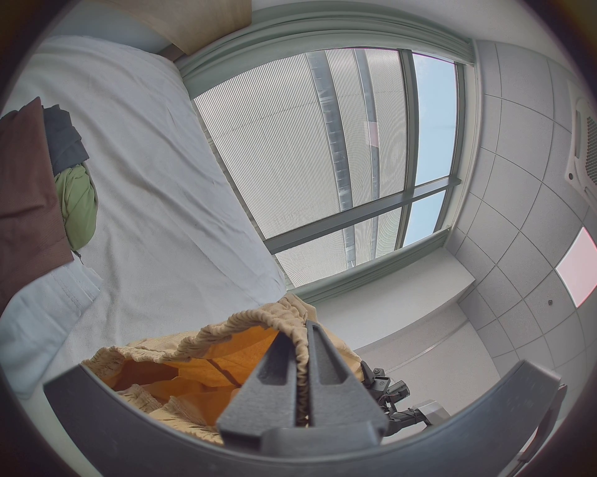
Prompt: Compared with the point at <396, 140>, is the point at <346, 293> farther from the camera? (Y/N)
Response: Y.

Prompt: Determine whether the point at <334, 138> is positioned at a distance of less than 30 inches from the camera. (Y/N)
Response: N.

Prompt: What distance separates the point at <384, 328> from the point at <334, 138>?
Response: 84.7 inches.

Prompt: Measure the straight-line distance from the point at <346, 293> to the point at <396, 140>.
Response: 76.9 inches.

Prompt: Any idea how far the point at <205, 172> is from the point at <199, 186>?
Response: 5.6 inches.

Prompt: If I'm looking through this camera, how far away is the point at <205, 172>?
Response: 26.9 inches.

